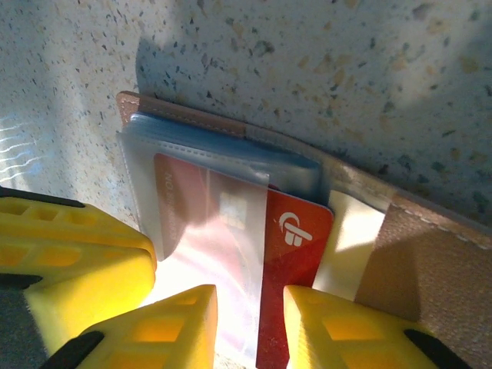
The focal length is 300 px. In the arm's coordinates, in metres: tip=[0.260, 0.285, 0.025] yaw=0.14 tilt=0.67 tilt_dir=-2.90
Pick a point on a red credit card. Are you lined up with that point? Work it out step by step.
Red credit card: at (296, 246)
Going straight down, the gripper lands at: (261, 289)
Offset right in the picture ≈ 0.010 m
Offset up in the picture ≈ 0.023 m
Picture right, in the arm's axes = (cos(yaw), sin(yaw)) = (cos(0.14), sin(0.14)) = (0.990, 0.140)
Picture up, in the arm's axes = (-sin(yaw), cos(yaw)) = (-0.140, 0.990)
Move = offset right × picture right + offset up × picture up = 0.010 × (0.990, 0.140) + 0.023 × (-0.140, 0.990) = (0.007, 0.024) m
New position = tip + move = (0.260, 0.285) + (0.007, 0.024) = (0.267, 0.309) m
Distance to move = √(0.007² + 0.024²) = 0.025 m
Lined up (within 0.02 m)? 0.025 ≥ 0.02, so no
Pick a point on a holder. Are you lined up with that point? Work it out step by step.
Holder: at (400, 262)
Going straight down, the gripper lands at: (261, 289)
Offset right in the picture ≈ 0.035 m
Offset up in the picture ≈ 0.028 m
Picture right, in the arm's axes = (cos(yaw), sin(yaw)) = (cos(0.14), sin(0.14)) = (0.990, 0.140)
Picture up, in the arm's axes = (-sin(yaw), cos(yaw)) = (-0.140, 0.990)
Move = offset right × picture right + offset up × picture up = 0.035 × (0.990, 0.140) + 0.028 × (-0.140, 0.990) = (0.031, 0.033) m
New position = tip + move = (0.260, 0.285) + (0.031, 0.033) = (0.291, 0.318) m
Distance to move = √(0.031² + 0.033²) = 0.045 m
Lined up (within 0.02 m)? 0.045 ≥ 0.02, so no
